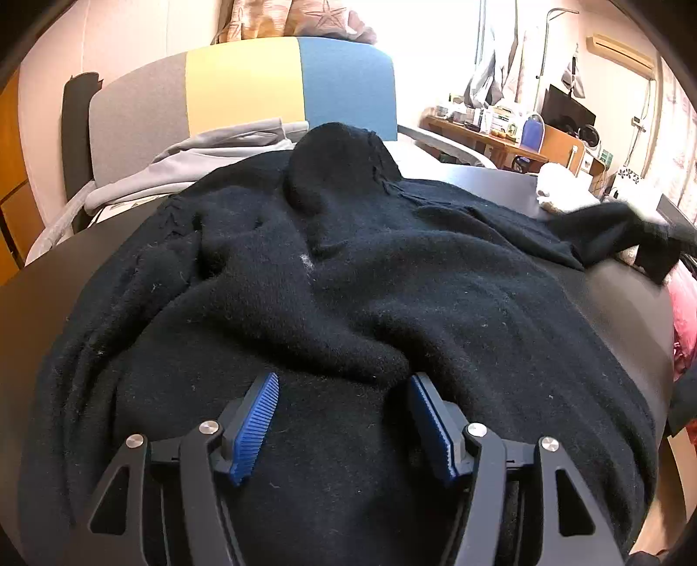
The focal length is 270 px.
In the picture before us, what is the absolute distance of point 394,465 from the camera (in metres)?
0.090

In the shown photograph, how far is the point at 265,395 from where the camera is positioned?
0.302 ft

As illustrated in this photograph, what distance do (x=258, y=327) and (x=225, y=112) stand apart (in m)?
0.844

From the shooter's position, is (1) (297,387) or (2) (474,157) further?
(2) (474,157)

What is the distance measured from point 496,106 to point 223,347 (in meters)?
1.679

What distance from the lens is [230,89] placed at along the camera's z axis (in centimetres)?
57.6

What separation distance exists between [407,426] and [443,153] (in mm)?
938

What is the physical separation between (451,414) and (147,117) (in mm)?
981

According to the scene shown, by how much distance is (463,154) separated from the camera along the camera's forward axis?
26.15 inches

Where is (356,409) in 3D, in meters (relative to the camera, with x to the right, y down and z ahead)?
(0.006, 0.044, 0.106)

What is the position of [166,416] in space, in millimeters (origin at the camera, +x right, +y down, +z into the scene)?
(-75, 48, 90)

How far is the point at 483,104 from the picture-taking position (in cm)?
103.5

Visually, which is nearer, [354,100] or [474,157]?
[474,157]

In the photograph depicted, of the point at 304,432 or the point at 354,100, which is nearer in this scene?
the point at 304,432

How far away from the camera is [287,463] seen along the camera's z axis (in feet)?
0.285

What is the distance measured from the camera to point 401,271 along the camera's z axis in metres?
0.148

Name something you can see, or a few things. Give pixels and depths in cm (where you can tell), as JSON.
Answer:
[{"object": "rumpled black fleece sweater", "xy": [349, 279]}, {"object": "dark round table", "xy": [514, 187], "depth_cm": 42.0}]

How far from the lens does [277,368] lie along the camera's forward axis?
11.6 cm
